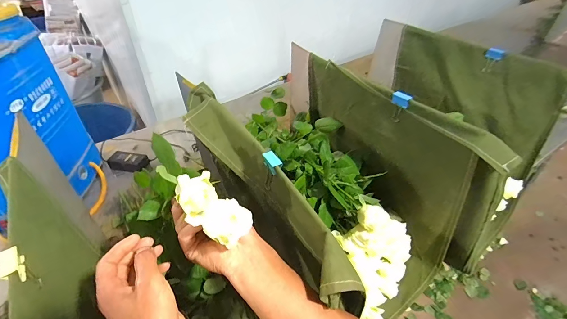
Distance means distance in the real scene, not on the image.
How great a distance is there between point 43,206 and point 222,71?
41.96 inches

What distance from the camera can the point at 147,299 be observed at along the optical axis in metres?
0.274

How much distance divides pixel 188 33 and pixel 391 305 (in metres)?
1.235

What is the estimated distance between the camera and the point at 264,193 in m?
0.456

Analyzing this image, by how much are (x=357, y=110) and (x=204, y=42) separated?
0.933 metres

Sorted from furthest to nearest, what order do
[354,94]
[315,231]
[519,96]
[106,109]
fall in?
[106,109], [519,96], [354,94], [315,231]

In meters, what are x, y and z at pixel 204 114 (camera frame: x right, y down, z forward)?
(-0.140, -0.079, 0.527)

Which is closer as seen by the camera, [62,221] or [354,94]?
[62,221]

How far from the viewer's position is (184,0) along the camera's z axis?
1.211 m

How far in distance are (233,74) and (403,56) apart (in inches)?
30.26

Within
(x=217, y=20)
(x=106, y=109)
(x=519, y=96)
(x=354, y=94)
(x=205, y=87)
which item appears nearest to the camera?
(x=205, y=87)

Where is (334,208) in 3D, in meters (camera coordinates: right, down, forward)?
(0.102, 0.099, 0.606)

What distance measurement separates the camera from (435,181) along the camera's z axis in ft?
1.872

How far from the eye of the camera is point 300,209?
0.369 m

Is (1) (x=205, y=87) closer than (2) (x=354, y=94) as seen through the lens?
Yes

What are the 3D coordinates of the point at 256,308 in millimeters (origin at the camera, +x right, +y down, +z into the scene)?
(-30, 163, 324)

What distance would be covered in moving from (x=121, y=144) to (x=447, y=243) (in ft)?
3.337

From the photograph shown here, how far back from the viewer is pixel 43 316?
0.943 ft

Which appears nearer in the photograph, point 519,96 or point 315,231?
point 315,231

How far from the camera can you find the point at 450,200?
1.852ft

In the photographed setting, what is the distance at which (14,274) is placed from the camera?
0.930 feet

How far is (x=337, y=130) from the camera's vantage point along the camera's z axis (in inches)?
28.92

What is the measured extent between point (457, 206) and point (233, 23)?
1135 millimetres
